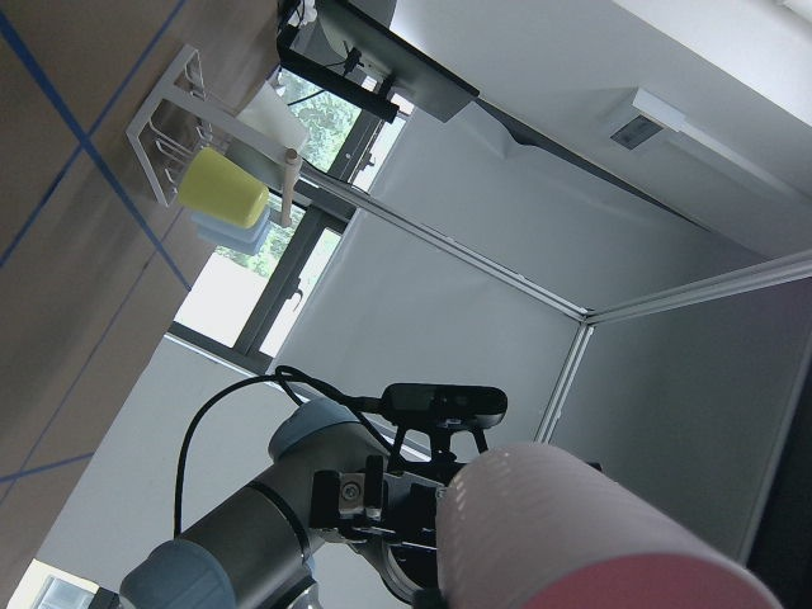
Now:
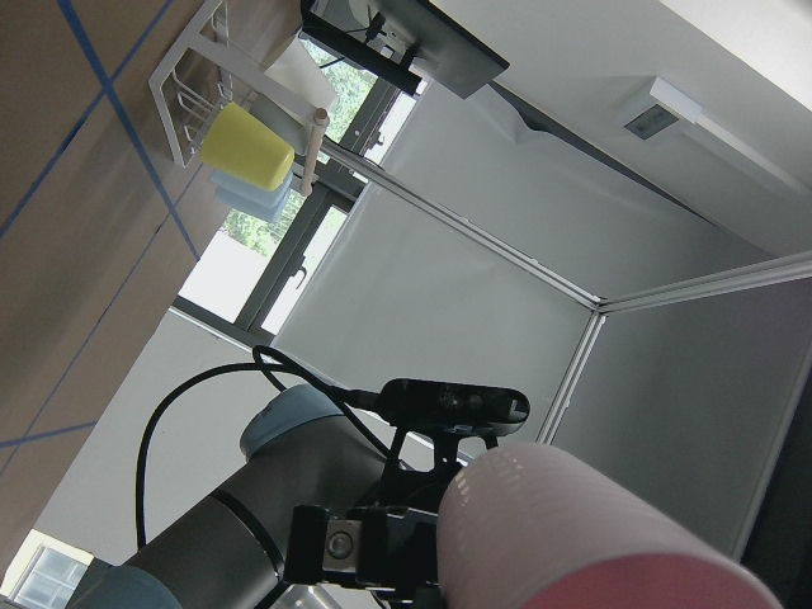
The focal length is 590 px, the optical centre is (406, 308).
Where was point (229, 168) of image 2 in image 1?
[205, 209]
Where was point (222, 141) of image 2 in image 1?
[198, 184]
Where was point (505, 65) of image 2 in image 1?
[475, 92]
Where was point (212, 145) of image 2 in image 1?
[189, 188]
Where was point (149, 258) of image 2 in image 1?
[138, 293]
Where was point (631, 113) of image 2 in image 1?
[616, 124]
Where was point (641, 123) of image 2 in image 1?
[626, 134]
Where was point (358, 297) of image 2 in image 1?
[354, 317]
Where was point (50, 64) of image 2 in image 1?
[26, 127]
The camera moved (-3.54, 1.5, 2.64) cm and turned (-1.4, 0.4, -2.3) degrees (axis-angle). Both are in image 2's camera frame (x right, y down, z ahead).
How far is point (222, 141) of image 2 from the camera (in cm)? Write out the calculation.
Match in image 1: (198, 184)
Lens distortion: small
With the camera's turn undone = (198, 184) rotated by (1.4, -0.4, 2.3) degrees = (198, 160)
Parallax in x = 198 − 222 = -24 px
Pixels from centre = 198 − 406 = -208 px
Depth = (focal length × move right − pixels from centre × move ahead) ÷ parallax = (590 × (-3.54) − (-208) × 2.64) ÷ (-24) = (-2088.6 − (-549.12)) ÷ (-24) = -1539.48 ÷ (-24) = 64.1 cm
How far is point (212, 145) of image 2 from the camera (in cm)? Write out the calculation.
Match in image 1: (189, 188)
Lens distortion: small
With the camera's turn undone = (189, 188) rotated by (1.4, -0.4, 2.3) degrees = (188, 164)
Parallax in x = 188 − 212 = -24 px
Pixels from centre = 188 − 406 = -218 px
Depth = (focal length × move right − pixels from centre × move ahead) ÷ parallax = (590 × (-3.54) − (-218) × 2.64) ÷ (-24) = (-2088.6 − (-575.52)) ÷ (-24) = -1513.08 ÷ (-24) = 63.0 cm
